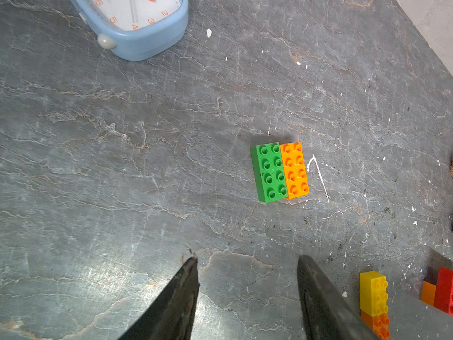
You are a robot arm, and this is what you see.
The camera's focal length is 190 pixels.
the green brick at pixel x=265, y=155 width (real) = 0.035 meters
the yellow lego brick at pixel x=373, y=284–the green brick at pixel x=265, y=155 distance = 0.239 meters
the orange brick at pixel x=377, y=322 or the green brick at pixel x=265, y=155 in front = the green brick
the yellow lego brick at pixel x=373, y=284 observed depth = 0.272 meters
